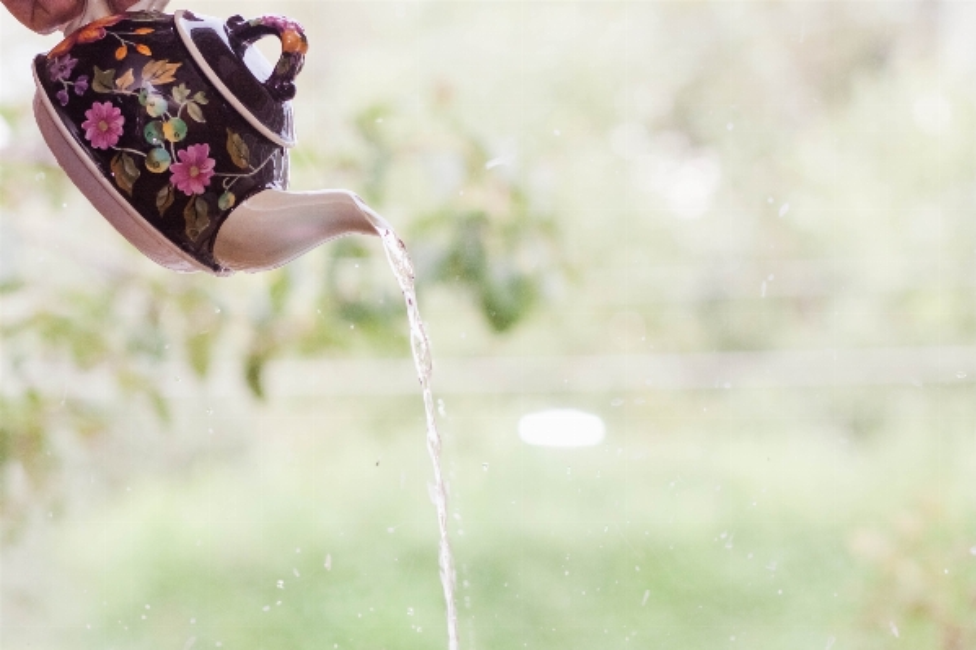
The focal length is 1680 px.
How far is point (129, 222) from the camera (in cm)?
80.9
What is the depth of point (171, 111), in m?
0.802
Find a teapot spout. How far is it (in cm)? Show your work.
Location: (290, 227)
Edges: (214, 245), (370, 209)
Size in the image = sqrt((370 - 214)^2 + (245 - 209)^2) = 160 px
Real size: about 7.8 cm
Distance from the camera = focal length * real size / size in the image = 1680 * 7.8 / 160 = 81.9 cm
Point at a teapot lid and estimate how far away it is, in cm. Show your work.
Location: (248, 67)
Edges: (184, 10), (294, 144)
Size in the image = sqrt((294 - 184)^2 + (144 - 10)^2) = 173 px
Real size: about 8.3 cm
Distance from the camera = focal length * real size / size in the image = 1680 * 8.3 / 173 = 80.6 cm
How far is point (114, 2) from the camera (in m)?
0.848
